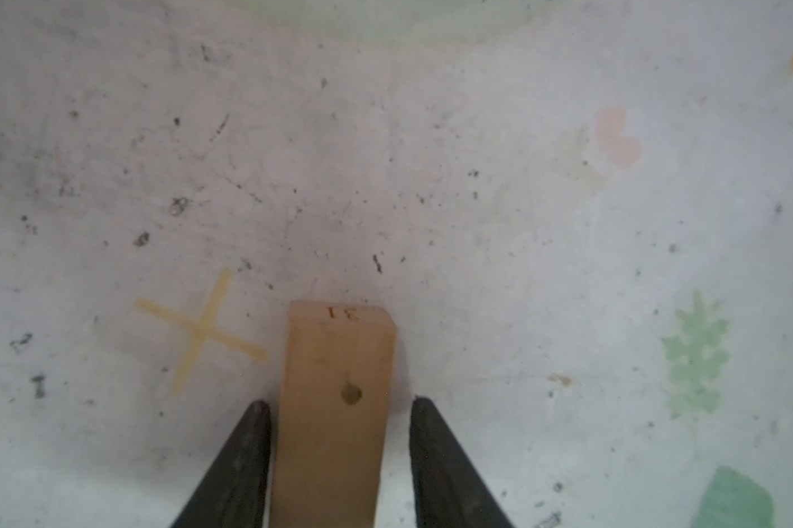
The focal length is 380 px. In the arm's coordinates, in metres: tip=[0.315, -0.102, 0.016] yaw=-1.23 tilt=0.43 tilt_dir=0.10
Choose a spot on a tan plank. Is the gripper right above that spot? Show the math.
Tan plank: pixel (340, 351)
Spot straight below the gripper: (340, 427)
Offset right in the picture ~ -0.001 m
Offset up in the picture ~ 0.022 m
Picture right, in the arm's axes = (cos(yaw), sin(yaw)) = (cos(-1.23), sin(-1.23)) = (0.334, -0.942)
Picture up, in the arm's axes = (-sin(yaw), cos(yaw)) = (0.942, 0.334)
Move = offset right * picture right + offset up * picture up = -0.001 * (0.334, -0.942) + 0.022 * (0.942, 0.334) = (0.020, 0.008) m
Target = tip + move = (0.315, -0.102) + (0.020, 0.008) = (0.335, -0.094) m
Distance to move = sqrt(0.020**2 + 0.008**2) = 0.022 m
Lined up (within 0.02 m)? 0.022 >= 0.02, so no
